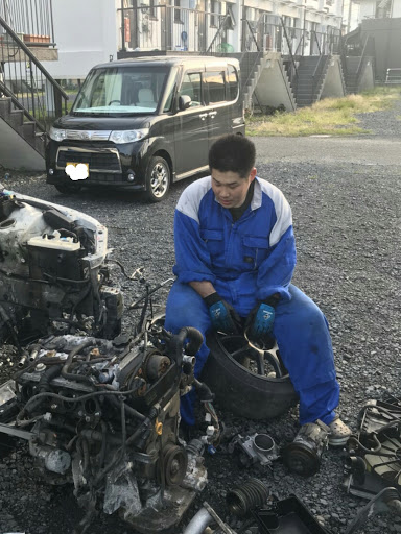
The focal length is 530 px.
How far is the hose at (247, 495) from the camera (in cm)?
253.5
